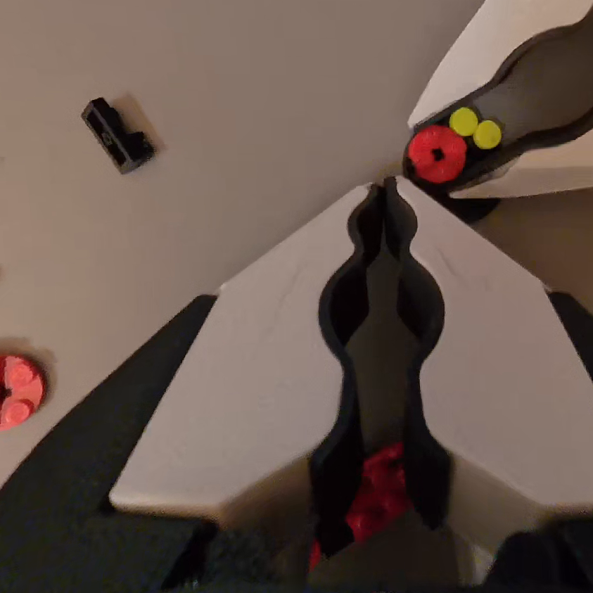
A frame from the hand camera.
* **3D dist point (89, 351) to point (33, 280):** 20 mm.
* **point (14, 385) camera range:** 136 mm.
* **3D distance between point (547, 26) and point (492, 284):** 64 mm.
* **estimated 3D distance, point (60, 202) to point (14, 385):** 41 mm.
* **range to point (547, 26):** 113 mm.
